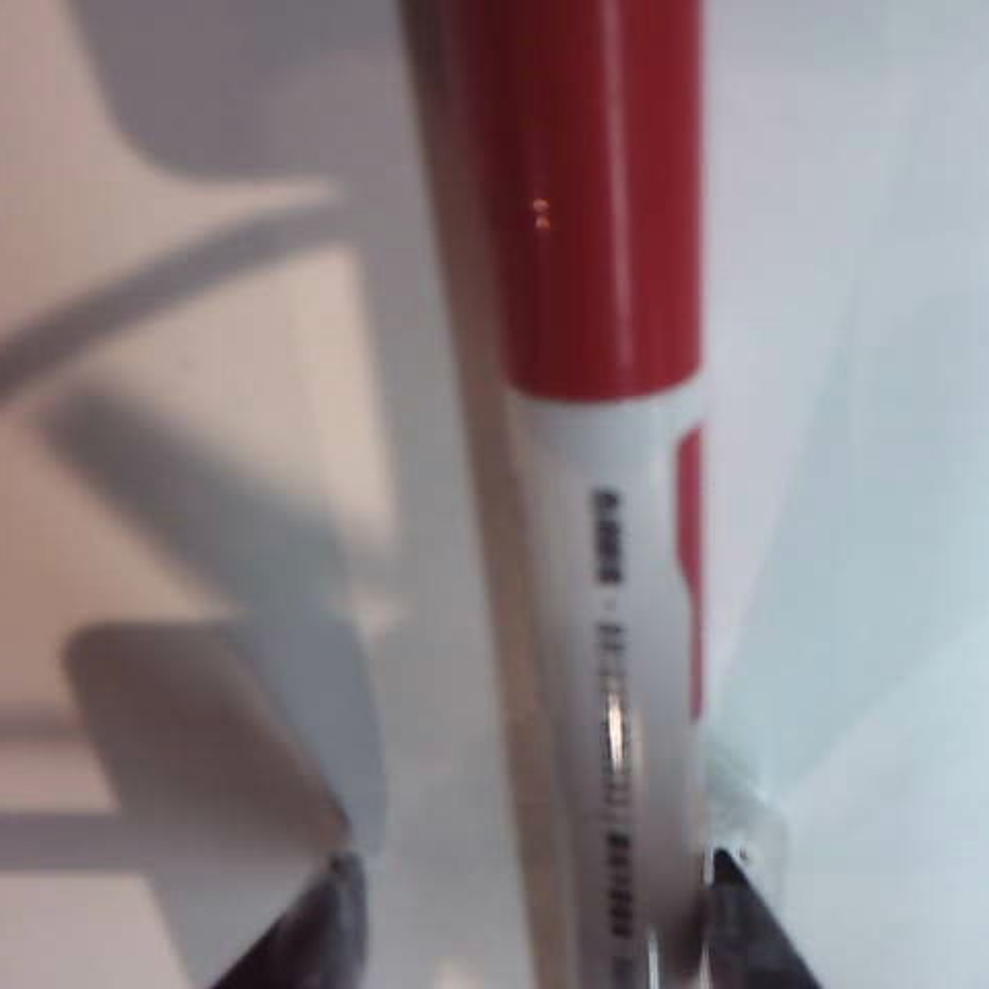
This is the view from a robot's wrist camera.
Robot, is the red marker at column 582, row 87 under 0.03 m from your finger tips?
no
